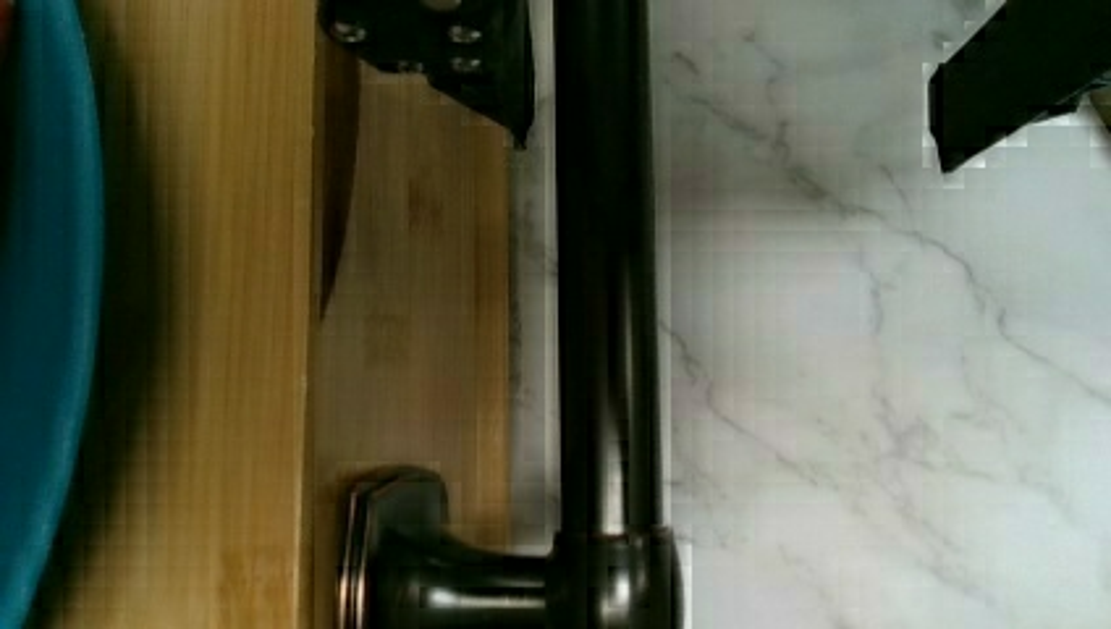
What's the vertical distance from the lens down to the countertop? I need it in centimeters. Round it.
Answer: The camera is 25 cm above the countertop.
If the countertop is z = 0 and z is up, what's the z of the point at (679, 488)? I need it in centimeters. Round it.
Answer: Measured up from the countertop, the point at (679, 488) is at 0 cm.
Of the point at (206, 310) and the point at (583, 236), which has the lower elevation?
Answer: Of the point at (206, 310) and the point at (583, 236), the point at (583, 236) is lower.
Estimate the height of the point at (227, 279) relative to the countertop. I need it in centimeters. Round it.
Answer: Relative to the countertop, the height of the point at (227, 279) is 13 cm.
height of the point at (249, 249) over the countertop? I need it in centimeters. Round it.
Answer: Measured up from the countertop, the point at (249, 249) is at 13 cm.
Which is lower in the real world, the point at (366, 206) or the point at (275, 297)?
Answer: Of the point at (366, 206) and the point at (275, 297), the point at (366, 206) is lower.
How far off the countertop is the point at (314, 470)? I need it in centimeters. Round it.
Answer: Relative to the countertop, the height of the point at (314, 470) is 13 cm.
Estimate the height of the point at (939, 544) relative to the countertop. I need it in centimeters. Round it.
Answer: Relative to the countertop, the height of the point at (939, 544) is 0 cm.
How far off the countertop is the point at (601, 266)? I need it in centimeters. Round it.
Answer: Measured up from the countertop, the point at (601, 266) is at 9 cm.
